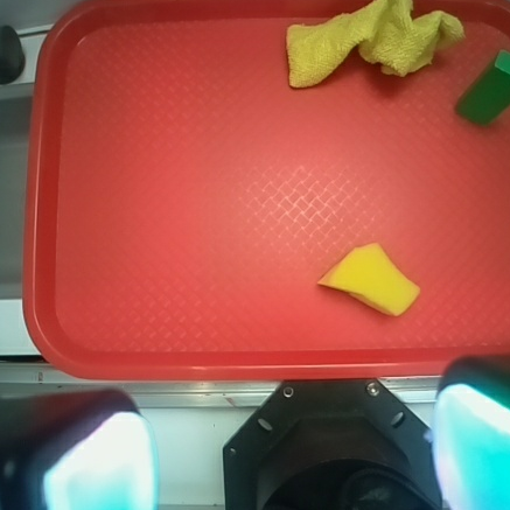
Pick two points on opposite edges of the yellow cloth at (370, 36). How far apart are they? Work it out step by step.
Real size ≈ 12.9 cm
Edges: (287, 46), (463, 26)
Size in the image = sqrt((463 - 287)^2 + (46 - 26)^2) = 177 px
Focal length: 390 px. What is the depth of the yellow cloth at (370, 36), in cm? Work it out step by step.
Distance = focal length * real size / size in the image = 390 * 12.9 / 177 = 28.4 cm
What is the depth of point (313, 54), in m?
0.283
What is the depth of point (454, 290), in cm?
29.1
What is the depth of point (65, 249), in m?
0.286
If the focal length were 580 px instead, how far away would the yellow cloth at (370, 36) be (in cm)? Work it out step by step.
Distance = focal length * real size / size in the image = 580 * 12.9 / 177 = 42.3 cm
